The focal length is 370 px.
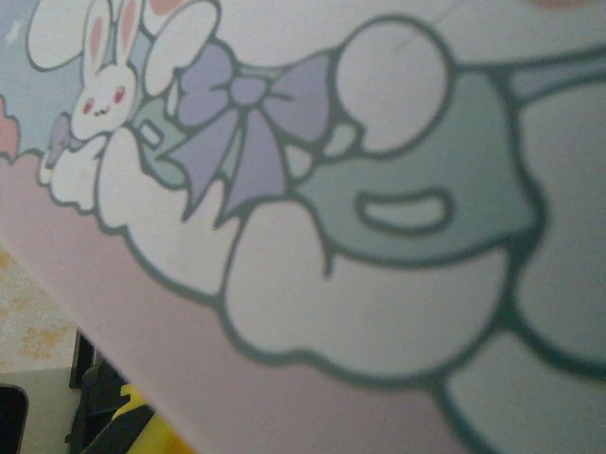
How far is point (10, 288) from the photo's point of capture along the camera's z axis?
1.740ft

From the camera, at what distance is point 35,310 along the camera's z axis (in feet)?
1.815

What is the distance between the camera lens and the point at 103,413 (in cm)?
13.3

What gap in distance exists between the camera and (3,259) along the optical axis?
52.0cm

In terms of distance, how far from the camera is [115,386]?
137 millimetres
